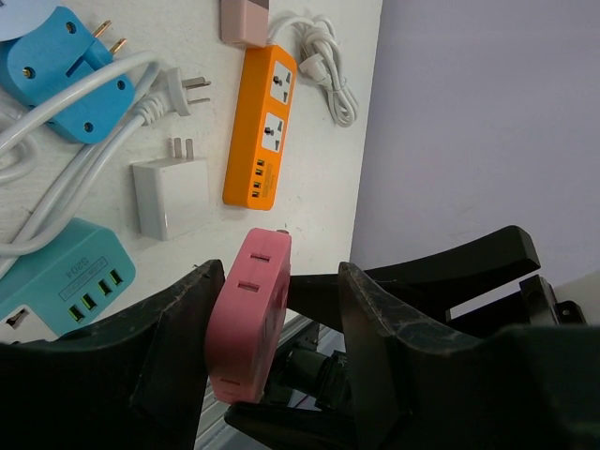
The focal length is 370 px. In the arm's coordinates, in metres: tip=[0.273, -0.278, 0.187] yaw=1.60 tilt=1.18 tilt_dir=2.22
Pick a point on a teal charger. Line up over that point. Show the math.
Teal charger: at (70, 277)
Where the gripper would land: (58, 221)
Gap right in the picture ≈ -0.006 m, ignoring height (the point only appears right of the landing spot because of the viewpoint)
Gap up in the picture ≈ -0.031 m
Picture right, in the arm's axes = (cos(yaw), sin(yaw)) = (cos(1.60), sin(1.60)) = (-0.029, 1.000)
Picture up, in the arm's axes = (-sin(yaw), cos(yaw)) = (-1.000, -0.029)
Move = gap right × picture right + gap up × picture up = -0.006 × (-0.029, 1.000) + (-0.031) × (-1.000, -0.029) = (0.031, -0.005) m
New position = tip + move = (0.273, -0.278) + (0.031, -0.005) = (0.304, -0.283) m
Length of the move = √(0.031² + (-0.005)²) = 0.031 m
Lined up before the move (within 0.02 m)? 0.031 ≥ 0.02, so no
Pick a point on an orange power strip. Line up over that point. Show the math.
Orange power strip: at (262, 127)
Where the gripper would land: (58, 221)
Gap right in the picture ≈ 0.192 m
Gap up in the picture ≈ 0.044 m
Picture right, in the arm's axes = (cos(yaw), sin(yaw)) = (cos(1.60), sin(1.60)) = (-0.029, 1.000)
Picture up, in the arm's axes = (-sin(yaw), cos(yaw)) = (-1.000, -0.029)
Move = gap right × picture right + gap up × picture up = 0.192 × (-0.029, 1.000) + 0.044 × (-1.000, -0.029) = (-0.050, 0.191) m
New position = tip + move = (0.273, -0.278) + (-0.050, 0.191) = (0.223, -0.087) m
Length of the move = √((-0.050)² + 0.191²) = 0.197 m
Lined up before the move (within 0.02 m)? 0.197 ≥ 0.02, so no
